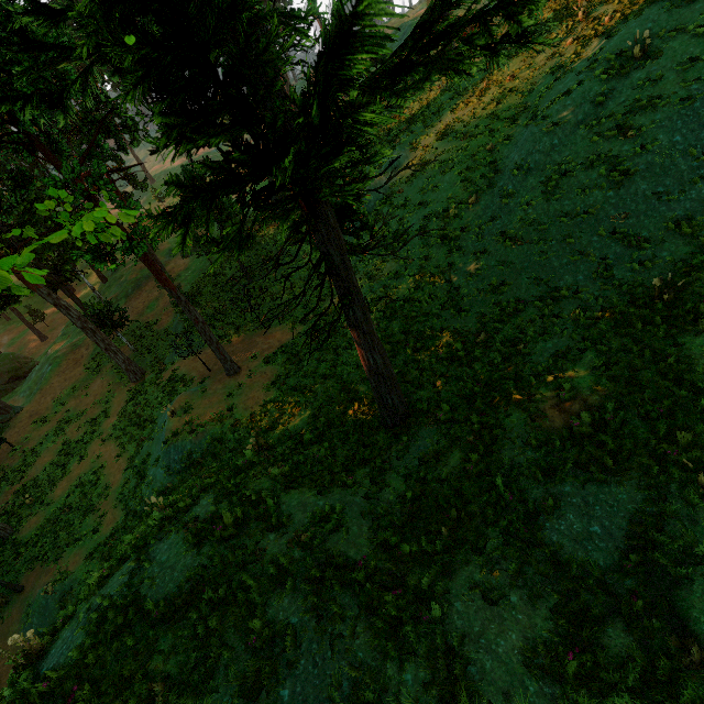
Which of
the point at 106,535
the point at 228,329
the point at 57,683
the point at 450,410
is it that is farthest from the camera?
the point at 228,329

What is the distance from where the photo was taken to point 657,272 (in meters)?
10.0

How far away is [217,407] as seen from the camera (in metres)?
18.6

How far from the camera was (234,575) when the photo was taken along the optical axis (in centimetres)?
703

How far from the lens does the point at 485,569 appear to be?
6.48 m

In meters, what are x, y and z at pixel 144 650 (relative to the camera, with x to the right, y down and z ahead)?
(-3.68, 5.30, 6.25)

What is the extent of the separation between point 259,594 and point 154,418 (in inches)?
771

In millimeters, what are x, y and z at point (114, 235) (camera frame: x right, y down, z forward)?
(-2825, -1383, 4195)

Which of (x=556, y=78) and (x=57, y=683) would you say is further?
(x=556, y=78)

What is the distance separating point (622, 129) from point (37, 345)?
58.5 m

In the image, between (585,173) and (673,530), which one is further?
(585,173)

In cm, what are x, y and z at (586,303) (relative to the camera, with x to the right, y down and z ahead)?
(723, -151, 1084)

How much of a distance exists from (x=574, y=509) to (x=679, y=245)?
334 inches

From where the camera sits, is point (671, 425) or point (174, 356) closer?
point (671, 425)

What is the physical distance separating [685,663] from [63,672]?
997 cm

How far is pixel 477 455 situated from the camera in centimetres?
917

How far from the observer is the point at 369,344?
10.2m

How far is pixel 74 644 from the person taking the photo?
710 cm

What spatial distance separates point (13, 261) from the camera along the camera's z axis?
2557 millimetres

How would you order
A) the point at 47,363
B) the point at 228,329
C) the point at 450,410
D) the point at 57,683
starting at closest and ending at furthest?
the point at 57,683
the point at 450,410
the point at 228,329
the point at 47,363

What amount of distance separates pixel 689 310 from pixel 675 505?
17.9ft

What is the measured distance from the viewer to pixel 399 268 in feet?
59.1

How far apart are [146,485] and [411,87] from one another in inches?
767
